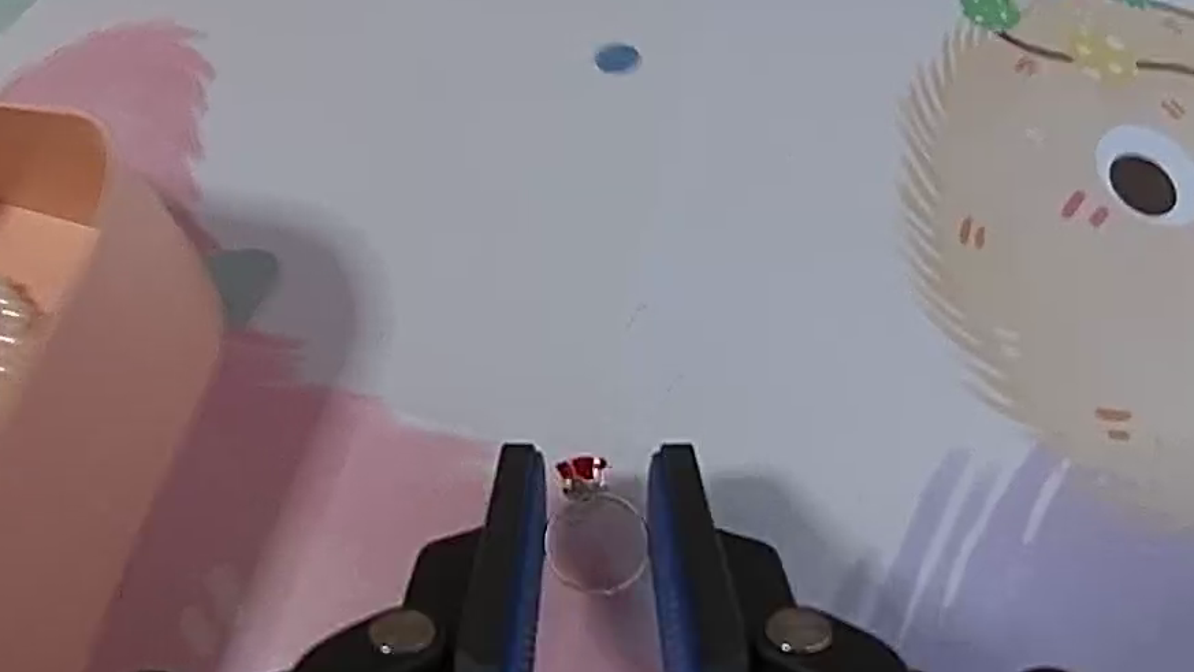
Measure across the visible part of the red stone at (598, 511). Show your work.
Physical size ≈ 2.3 cm
Edge pixels: (598, 457), (598, 596)
Apparent size = 596 - 457 = 139 px
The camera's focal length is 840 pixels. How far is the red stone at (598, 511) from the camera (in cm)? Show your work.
Distance from the camera = focal length · physical size / apparent size = 840 · 2.3 / 139 = 13.9 cm
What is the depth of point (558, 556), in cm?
13.1
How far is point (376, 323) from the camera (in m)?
0.161
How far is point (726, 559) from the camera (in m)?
0.092
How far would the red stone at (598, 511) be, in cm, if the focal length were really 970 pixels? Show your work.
Distance from the camera = focal length · physical size / apparent size = 970 · 2.3 / 139 = 16.1 cm
